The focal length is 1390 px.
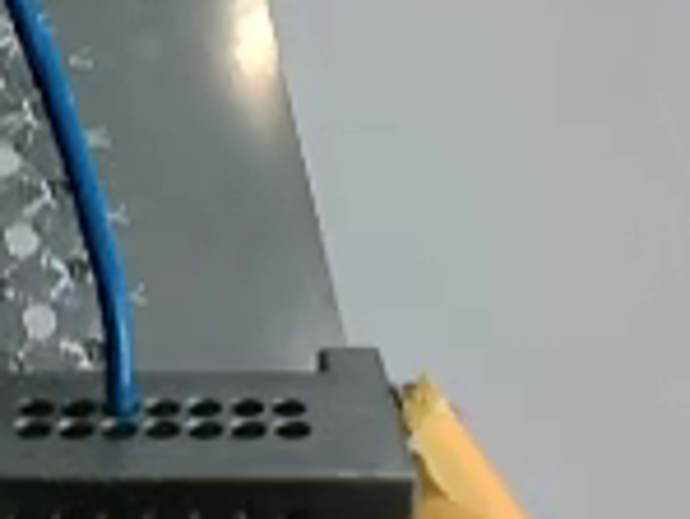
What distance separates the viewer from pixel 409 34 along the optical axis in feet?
1.192

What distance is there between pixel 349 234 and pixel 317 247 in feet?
0.041

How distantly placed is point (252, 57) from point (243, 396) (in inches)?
8.91

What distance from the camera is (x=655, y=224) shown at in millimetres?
378

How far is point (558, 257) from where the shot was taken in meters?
0.369

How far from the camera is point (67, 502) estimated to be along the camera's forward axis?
4.48 inches

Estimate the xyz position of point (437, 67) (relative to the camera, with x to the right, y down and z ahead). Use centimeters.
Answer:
(2.3, -4.9, 36.4)

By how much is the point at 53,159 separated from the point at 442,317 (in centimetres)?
10.6

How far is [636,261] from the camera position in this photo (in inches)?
14.78

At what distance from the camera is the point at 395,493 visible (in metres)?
0.117

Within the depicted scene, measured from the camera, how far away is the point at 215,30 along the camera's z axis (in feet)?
1.124

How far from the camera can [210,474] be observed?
0.115 meters

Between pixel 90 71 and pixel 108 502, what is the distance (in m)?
0.232

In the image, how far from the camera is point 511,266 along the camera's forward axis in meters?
0.365

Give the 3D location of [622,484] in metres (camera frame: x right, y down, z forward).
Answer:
(0.069, 0.057, 0.369)

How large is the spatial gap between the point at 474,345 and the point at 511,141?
5.4 cm

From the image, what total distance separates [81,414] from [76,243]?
208 mm

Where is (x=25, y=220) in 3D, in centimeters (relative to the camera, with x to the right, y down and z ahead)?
(-7.5, -0.9, 32.4)
